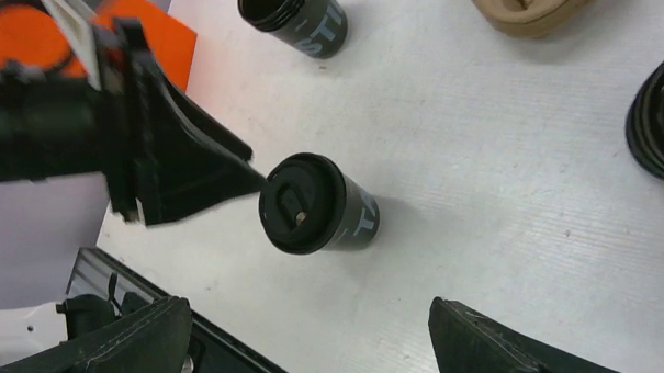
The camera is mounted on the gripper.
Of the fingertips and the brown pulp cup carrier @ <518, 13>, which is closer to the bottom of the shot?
the fingertips
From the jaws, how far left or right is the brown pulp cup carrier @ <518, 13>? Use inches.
right by 6.3
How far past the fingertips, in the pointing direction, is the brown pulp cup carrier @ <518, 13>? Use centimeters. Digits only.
25.0
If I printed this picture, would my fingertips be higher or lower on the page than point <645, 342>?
higher
